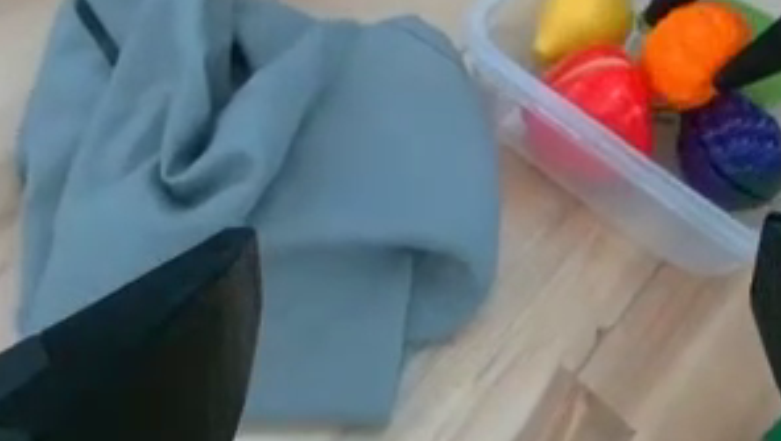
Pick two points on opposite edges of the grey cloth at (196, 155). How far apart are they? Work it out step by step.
True size: about 19.7 cm
Endpoints: (31, 92), (494, 270)
Size in pixels = sqrt((494 - 31)^2 + (270 - 92)^2) = 496 px
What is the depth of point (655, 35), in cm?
38.6
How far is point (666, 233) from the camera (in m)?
0.353
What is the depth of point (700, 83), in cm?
37.3
